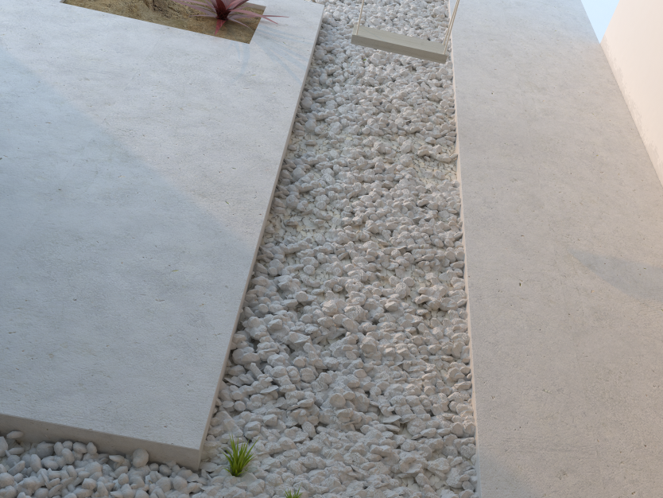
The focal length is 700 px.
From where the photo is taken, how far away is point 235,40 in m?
3.98

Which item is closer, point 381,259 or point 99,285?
point 99,285

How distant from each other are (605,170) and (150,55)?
2375mm

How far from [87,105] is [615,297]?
94.1 inches

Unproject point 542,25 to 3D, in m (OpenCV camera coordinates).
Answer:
(1.49, -1.57, 5.16)

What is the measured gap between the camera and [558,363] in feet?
8.21

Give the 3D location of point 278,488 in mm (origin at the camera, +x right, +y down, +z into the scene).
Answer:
(-150, 673, 1923)

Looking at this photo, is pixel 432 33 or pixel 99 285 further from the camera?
pixel 432 33

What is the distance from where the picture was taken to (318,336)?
8.00 ft

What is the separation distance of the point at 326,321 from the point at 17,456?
1062mm

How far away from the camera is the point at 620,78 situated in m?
4.56

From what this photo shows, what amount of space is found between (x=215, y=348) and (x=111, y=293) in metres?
0.40

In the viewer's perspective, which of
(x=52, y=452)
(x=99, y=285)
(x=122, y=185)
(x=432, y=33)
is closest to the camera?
(x=52, y=452)

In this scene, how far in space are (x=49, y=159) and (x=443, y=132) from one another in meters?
1.94

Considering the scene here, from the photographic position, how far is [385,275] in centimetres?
280

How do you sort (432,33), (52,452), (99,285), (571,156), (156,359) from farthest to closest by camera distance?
(432,33), (571,156), (99,285), (156,359), (52,452)

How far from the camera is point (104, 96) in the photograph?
10.6 ft

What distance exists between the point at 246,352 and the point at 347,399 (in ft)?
1.19

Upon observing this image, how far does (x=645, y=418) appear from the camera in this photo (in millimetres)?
2364

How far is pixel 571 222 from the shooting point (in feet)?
10.6

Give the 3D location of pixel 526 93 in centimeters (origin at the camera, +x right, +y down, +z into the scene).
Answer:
(114, -90, 423)

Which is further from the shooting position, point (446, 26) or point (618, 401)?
point (446, 26)

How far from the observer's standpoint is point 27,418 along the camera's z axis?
6.16 ft
